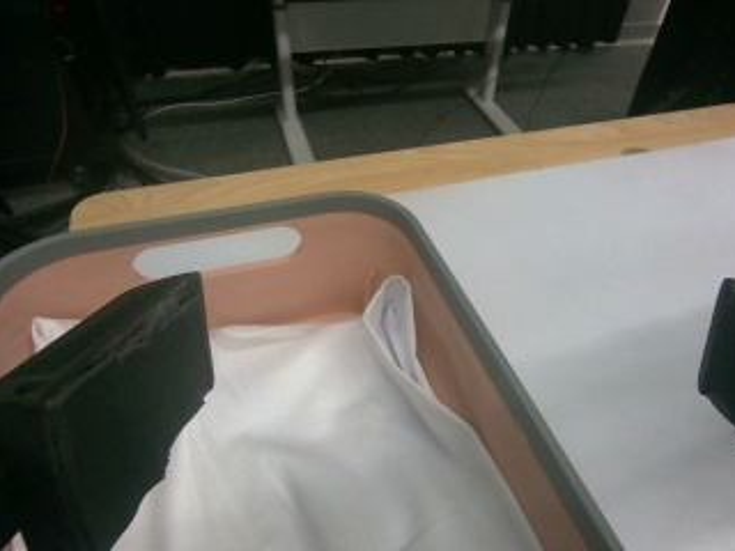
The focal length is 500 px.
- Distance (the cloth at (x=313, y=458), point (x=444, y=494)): 2.5 inches
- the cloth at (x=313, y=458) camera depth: 9.3 inches
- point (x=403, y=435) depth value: 9.7 inches
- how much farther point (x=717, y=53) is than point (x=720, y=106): 25.5 inches
